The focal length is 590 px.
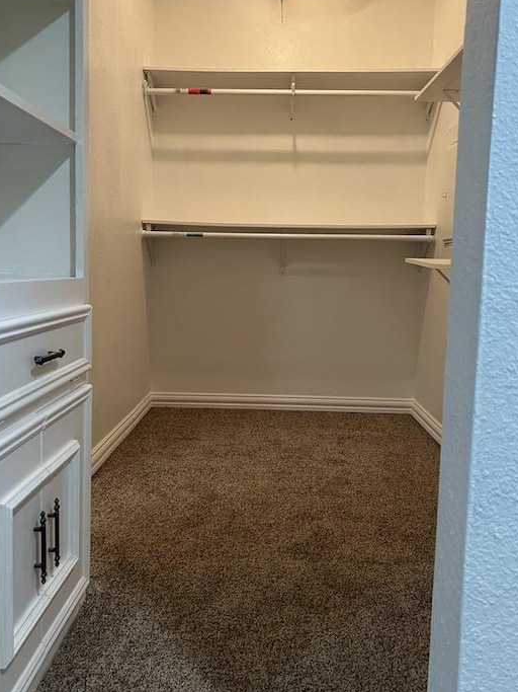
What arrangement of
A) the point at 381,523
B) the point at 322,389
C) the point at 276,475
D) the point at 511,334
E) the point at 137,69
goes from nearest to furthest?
the point at 511,334, the point at 381,523, the point at 276,475, the point at 137,69, the point at 322,389

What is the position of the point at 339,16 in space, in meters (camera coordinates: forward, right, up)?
(3.33, 0.45, 1.85)

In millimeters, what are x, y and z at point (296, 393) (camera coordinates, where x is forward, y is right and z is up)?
(3652, 233, -293)

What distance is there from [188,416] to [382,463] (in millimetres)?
1207

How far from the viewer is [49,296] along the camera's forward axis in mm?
1210

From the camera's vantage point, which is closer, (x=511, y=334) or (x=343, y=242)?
(x=511, y=334)

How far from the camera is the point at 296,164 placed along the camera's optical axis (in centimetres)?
347

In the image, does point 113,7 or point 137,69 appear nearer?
point 113,7

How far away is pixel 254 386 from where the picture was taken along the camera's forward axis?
12.0 feet

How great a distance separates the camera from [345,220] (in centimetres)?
350

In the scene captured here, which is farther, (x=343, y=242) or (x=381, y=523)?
(x=343, y=242)

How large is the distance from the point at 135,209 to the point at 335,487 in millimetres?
1754

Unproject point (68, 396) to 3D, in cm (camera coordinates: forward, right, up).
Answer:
(132, -43, -11)

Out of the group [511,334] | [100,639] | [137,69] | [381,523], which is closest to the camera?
[511,334]

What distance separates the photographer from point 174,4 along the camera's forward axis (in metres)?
3.34

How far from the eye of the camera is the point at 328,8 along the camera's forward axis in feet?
10.9

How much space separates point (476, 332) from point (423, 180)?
3.08 m

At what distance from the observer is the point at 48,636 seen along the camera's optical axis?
1.21 m

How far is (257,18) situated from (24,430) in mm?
3063

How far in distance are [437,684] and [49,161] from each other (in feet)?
4.17

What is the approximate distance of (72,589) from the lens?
138cm

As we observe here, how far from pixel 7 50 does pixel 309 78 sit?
2.24m

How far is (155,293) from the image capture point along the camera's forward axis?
11.7 ft
